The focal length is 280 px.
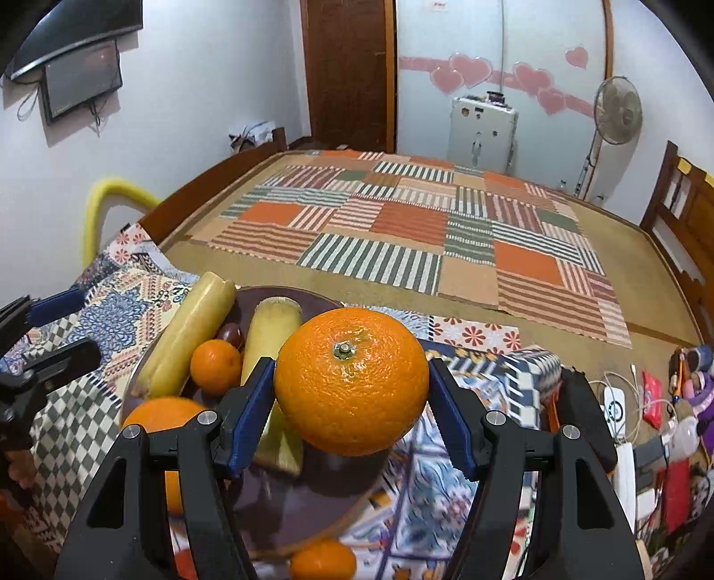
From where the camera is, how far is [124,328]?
8.99 inches

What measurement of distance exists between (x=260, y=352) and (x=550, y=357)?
284mm

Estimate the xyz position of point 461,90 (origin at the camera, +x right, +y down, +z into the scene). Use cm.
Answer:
(72.8, -132.7, 130.7)

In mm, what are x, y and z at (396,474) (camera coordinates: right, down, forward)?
(28, 106, 138)

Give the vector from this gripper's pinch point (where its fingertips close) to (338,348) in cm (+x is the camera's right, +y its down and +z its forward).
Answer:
(-0.5, -1.8, -3.2)

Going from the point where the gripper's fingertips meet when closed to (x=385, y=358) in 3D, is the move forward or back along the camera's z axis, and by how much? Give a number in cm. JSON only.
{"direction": "back", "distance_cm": 3.4}

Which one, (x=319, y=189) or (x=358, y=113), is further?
(x=358, y=113)

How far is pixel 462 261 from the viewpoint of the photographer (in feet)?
1.831

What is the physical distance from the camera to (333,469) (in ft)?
0.415

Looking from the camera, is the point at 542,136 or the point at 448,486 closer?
the point at 448,486

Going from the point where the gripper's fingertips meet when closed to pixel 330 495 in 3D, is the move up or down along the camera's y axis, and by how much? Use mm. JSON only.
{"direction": "down", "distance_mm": 66}

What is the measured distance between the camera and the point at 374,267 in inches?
21.75

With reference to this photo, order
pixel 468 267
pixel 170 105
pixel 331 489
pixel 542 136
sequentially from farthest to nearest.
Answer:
pixel 542 136 → pixel 170 105 → pixel 468 267 → pixel 331 489

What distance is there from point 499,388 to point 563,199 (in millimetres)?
1127

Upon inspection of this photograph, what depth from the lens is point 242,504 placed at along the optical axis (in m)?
0.114

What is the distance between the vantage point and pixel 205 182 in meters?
0.796

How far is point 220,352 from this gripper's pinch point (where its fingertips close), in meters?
0.086

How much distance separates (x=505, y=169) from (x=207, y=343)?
5.391 ft

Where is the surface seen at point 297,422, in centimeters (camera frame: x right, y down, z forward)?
(-1.9, 4.6, 9.2)

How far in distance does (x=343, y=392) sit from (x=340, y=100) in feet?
9.009

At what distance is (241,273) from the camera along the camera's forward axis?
564mm

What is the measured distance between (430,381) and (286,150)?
4.495ft

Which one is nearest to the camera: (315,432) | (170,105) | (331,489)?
(315,432)

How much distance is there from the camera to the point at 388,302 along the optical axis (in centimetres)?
48.6

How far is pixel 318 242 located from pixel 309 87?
7.846 ft

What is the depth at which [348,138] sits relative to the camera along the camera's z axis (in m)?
2.373

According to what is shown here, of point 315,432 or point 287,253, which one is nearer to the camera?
point 315,432
